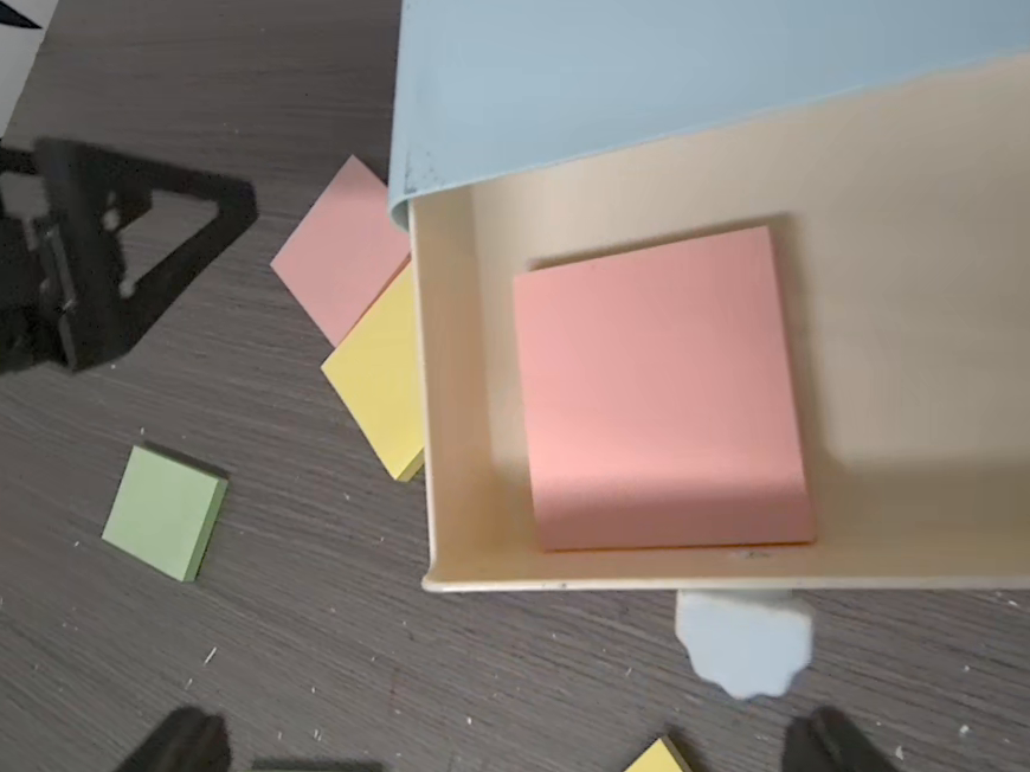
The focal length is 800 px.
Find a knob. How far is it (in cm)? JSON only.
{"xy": [745, 647], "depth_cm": 17.8}
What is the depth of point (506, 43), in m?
0.217
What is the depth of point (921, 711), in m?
0.266
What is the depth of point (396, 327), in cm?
40.7
